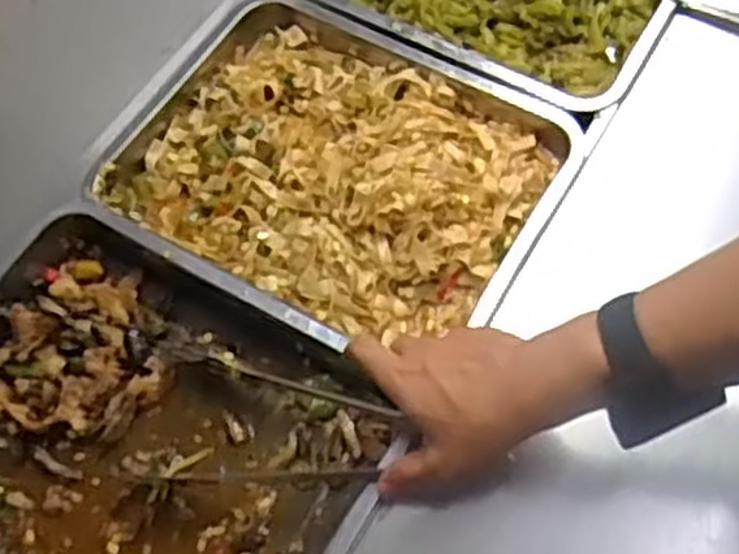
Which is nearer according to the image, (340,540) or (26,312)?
(340,540)

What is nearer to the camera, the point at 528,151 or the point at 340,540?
the point at 340,540

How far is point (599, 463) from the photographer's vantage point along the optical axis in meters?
0.73

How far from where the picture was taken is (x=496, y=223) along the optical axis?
72.0 cm

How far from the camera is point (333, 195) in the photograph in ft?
2.44

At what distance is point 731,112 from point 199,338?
1.653 ft

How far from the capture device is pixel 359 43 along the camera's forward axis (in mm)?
820

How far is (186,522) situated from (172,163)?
29.4cm

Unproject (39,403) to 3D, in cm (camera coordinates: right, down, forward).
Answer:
(-23.4, 8.9, 73.3)

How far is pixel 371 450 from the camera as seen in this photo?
0.68 metres

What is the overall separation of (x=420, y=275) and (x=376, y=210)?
0.06 m

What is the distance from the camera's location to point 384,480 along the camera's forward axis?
23.54 inches

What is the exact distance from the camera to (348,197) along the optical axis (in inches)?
28.65

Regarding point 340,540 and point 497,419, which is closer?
point 497,419

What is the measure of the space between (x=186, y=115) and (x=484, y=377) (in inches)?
16.46

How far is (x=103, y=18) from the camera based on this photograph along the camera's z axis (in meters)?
1.06

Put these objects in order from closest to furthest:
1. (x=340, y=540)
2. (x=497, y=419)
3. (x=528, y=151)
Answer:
(x=497, y=419), (x=340, y=540), (x=528, y=151)

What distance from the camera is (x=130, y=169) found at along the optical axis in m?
0.82

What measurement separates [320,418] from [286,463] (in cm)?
4.0

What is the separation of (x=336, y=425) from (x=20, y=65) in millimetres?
608

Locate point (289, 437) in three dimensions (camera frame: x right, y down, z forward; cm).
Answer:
(-5.4, 11.5, 70.4)

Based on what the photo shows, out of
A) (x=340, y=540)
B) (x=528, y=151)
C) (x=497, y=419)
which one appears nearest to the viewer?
(x=497, y=419)

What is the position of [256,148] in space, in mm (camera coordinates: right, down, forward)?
(-90, -108, 777)
